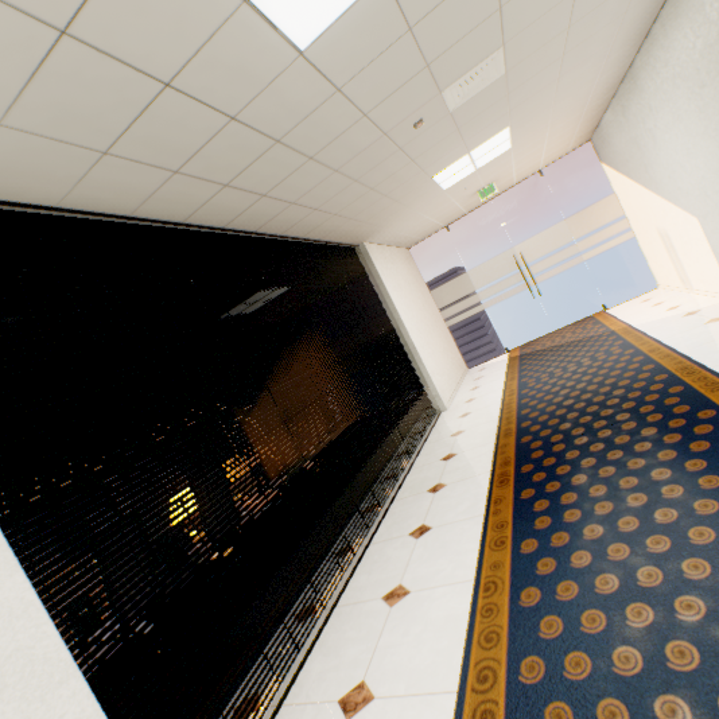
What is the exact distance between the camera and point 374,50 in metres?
2.57

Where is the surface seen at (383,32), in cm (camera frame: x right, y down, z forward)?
(12, -178, 246)

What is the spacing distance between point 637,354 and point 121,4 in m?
5.50

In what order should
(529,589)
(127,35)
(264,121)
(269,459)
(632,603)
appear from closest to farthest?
1. (127,35)
2. (632,603)
3. (529,589)
4. (264,121)
5. (269,459)

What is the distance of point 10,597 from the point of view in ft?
4.62

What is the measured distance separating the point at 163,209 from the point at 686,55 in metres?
4.71

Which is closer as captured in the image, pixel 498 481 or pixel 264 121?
pixel 264 121

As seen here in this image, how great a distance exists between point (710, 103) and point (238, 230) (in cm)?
436

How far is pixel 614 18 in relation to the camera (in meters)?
3.83

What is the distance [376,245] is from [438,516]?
519 cm

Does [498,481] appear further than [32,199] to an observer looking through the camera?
Yes

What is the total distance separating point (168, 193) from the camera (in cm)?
284

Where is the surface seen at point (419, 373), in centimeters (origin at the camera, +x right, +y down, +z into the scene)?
(96, 25, 706)

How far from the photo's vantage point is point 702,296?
6.25 meters

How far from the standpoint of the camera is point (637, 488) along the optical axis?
8.69 feet

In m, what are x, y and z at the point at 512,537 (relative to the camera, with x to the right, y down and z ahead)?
(0.97, 1.15, 2.74)

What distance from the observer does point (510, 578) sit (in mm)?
2373

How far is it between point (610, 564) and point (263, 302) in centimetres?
322

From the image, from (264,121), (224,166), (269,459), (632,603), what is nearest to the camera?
(632,603)

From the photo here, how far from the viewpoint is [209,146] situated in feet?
8.51

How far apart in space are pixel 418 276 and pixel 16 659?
348 inches

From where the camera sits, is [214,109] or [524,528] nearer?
[214,109]

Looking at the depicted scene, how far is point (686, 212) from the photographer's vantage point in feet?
18.5
